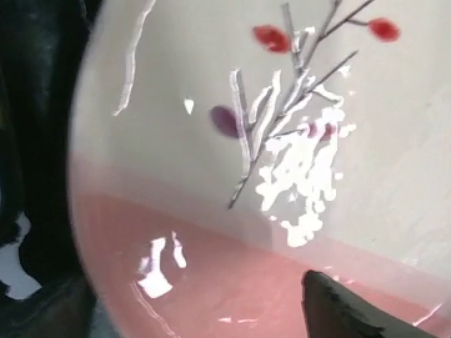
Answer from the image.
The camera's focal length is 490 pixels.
Would you need to slide right to line up with the white plate near (436, 176)? Return a boolean. True
how far in front of the tool tip is the white plate near (436, 176), along the approach
Report lengths in m. Answer in a sentence. Moving straight along its axis, the tool tip reaches the level of the white plate near (436, 176) after 0.050 meters.
